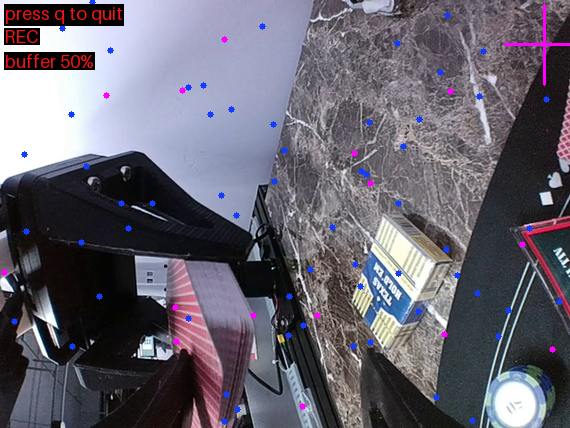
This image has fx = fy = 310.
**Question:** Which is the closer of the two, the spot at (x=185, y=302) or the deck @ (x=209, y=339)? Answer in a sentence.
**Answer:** The deck @ (x=209, y=339) is nearer the lens.

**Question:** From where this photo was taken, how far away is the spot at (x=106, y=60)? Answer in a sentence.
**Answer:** Its depth is about 41 cm.

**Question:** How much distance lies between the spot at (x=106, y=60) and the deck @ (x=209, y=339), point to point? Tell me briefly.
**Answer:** About 51 cm.

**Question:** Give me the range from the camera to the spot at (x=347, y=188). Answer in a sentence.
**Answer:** The camera is 32 cm from the spot at (x=347, y=188).

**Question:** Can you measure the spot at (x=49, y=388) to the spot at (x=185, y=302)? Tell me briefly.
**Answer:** Looks like 516 cm.

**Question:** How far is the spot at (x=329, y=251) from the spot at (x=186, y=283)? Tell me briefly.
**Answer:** Roughly 27 cm in a straight line.

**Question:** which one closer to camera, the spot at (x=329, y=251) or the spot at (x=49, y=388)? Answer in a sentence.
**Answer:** The spot at (x=329, y=251) sits closer.

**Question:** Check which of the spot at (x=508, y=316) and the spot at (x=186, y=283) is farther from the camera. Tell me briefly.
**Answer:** The spot at (x=508, y=316), by depth.

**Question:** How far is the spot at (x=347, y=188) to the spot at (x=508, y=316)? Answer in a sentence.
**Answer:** The distance is about 21 cm.

